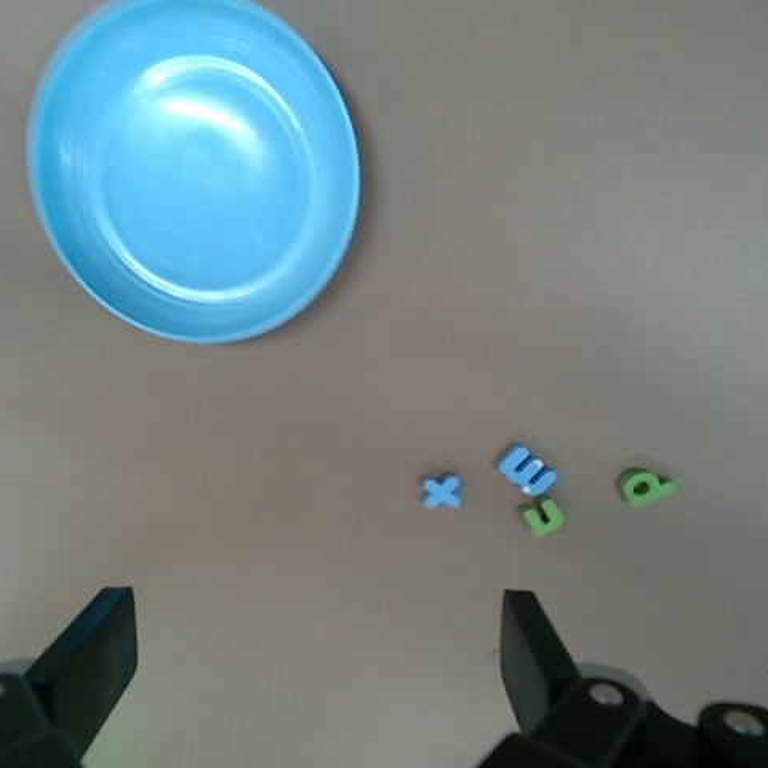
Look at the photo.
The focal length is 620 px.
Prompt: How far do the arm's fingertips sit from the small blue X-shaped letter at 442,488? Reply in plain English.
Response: The distance from the fingertips to the small blue X-shaped letter at 442,488 is 28.6 cm.

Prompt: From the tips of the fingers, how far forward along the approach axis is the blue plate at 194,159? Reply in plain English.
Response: The remaining forward travel before the fingers are even with the blue plate at 194,159 is 23.5 cm.

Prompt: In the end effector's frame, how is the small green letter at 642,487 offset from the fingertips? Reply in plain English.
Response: Using the gripper's own axes, the move from the fingertips to the small green letter at 642,487 is 21.1 cm right, 3.0 cm down and 27.0 cm forward.

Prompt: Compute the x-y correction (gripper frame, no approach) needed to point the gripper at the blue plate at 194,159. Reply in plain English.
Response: To center the blue plate at 194,159 on the tool axis, the gripper moves 9.1 cm left and 18.6 cm up.

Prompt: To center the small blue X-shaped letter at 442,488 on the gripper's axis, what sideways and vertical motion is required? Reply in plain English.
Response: To center the small blue X-shaped letter at 442,488 on the tool axis, the gripper moves 7.0 cm right and 3.2 cm down.

